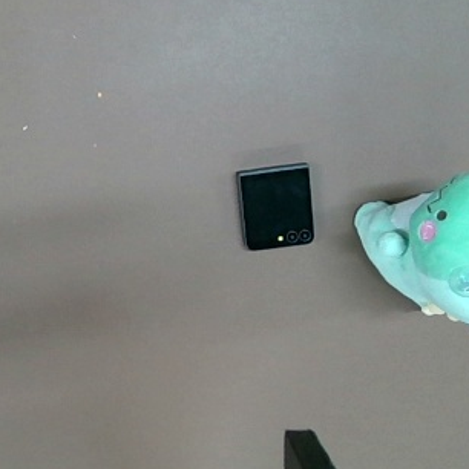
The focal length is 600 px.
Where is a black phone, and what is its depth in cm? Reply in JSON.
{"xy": [273, 193], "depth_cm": 60.4}
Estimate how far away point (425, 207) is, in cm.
48.9
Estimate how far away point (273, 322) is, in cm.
63.7
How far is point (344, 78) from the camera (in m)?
0.586
